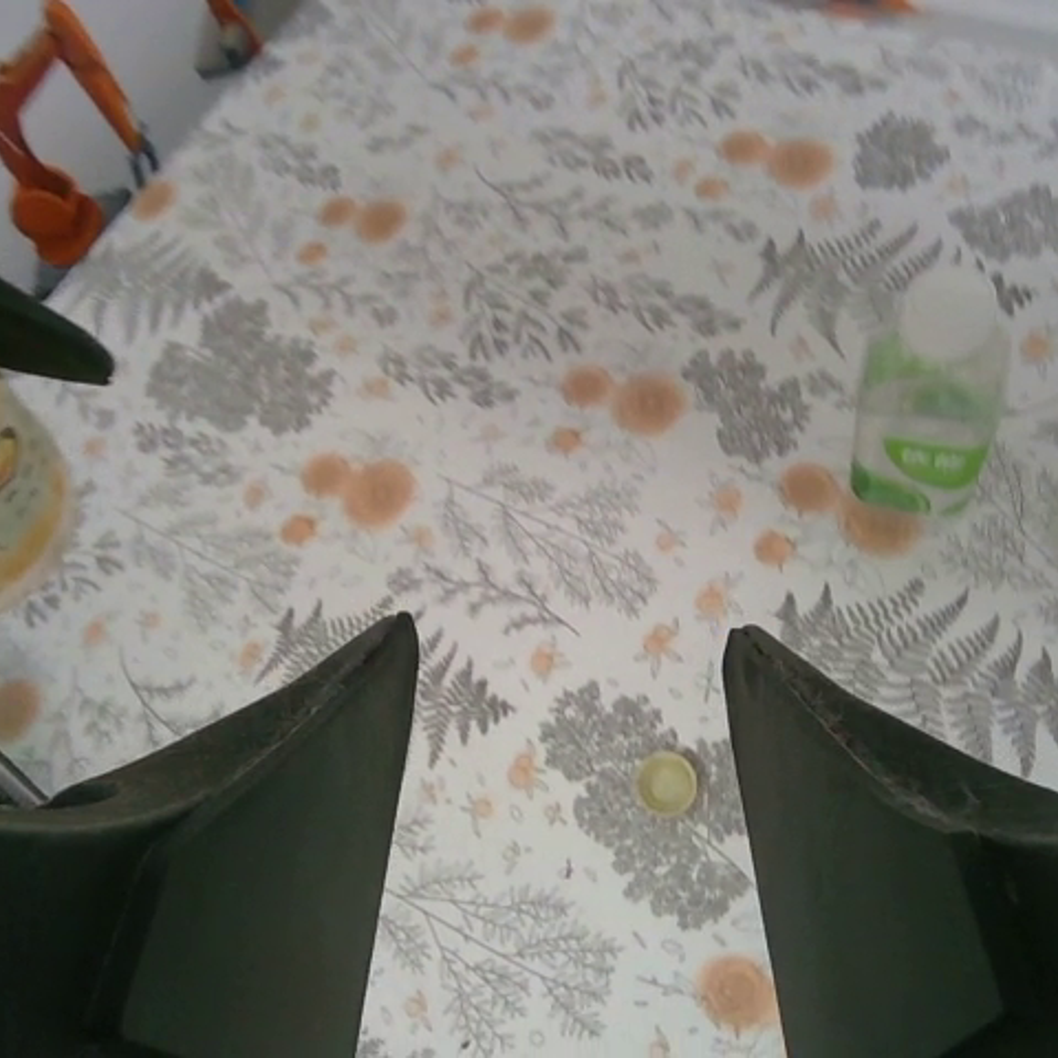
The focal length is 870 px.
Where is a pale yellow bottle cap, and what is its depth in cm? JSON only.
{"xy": [664, 776], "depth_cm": 42.5}
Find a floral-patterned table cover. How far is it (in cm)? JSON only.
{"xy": [468, 314], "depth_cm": 57.1}
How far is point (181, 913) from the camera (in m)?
0.06
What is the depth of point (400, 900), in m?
0.43
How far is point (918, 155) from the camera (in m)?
0.54
